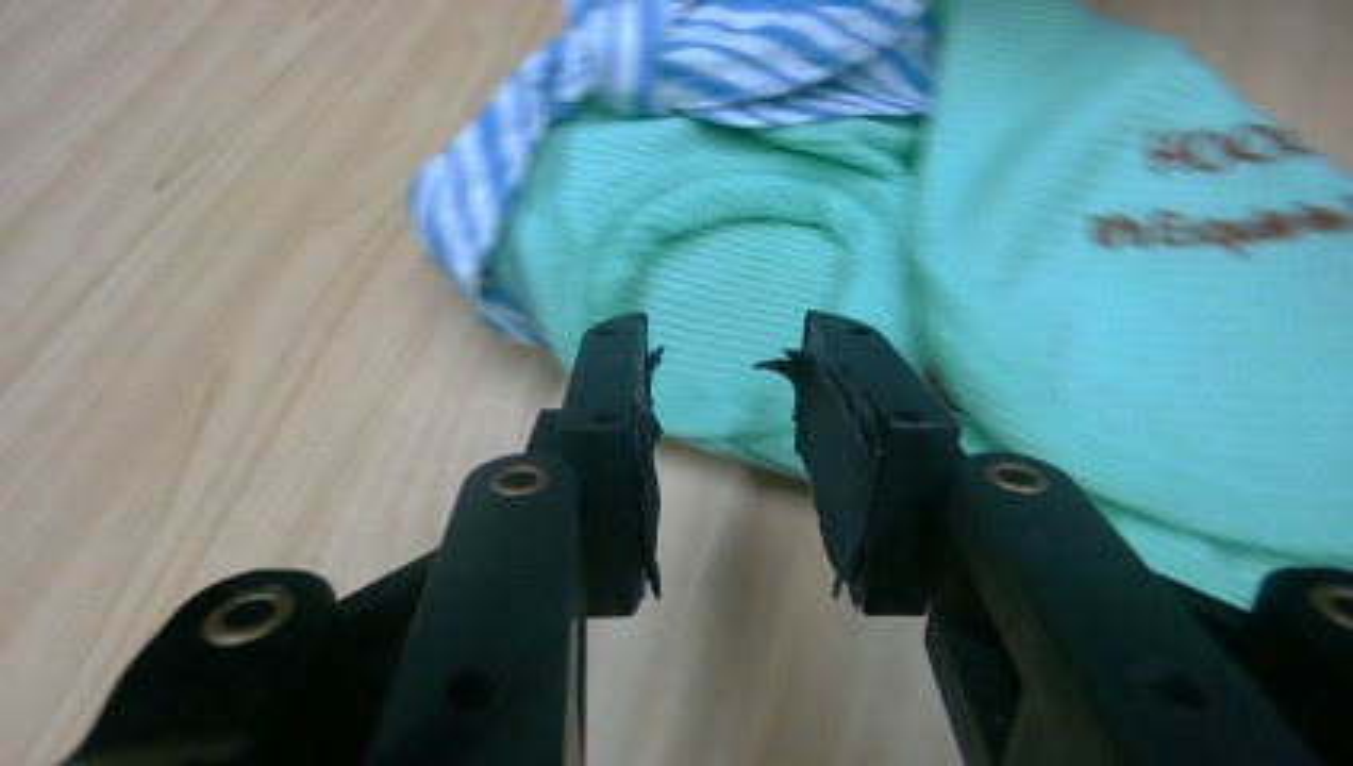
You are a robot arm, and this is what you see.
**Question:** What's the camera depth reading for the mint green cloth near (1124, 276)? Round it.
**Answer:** 5 inches

